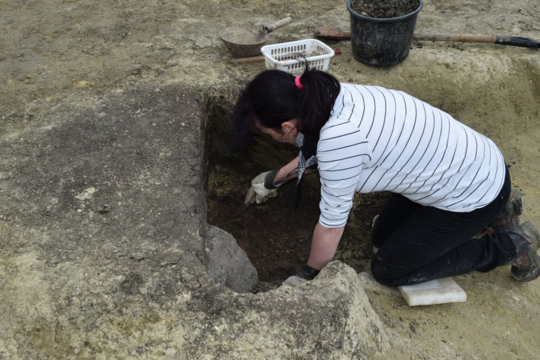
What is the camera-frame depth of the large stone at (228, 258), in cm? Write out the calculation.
Edge pixels: (207, 225), (253, 288)
True size across the view: about 39.6 cm
Size in pixels = sqrt((253 - 207)^2 + (288 - 225)^2) = 78 px
Focal length: about 490 px
Distance from the camera = focal length * true size / size in pixels = 490 * 39.6 / 78 = 248.8 cm
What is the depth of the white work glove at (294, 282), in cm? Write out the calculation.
Edge pixels: (283, 281), (307, 281)
True size across the view: about 11.8 cm
Size in pixels = 307 - 283 = 24 px
Distance from the camera = focal length * true size / size in pixels = 490 * 11.8 / 24 = 240.9 cm
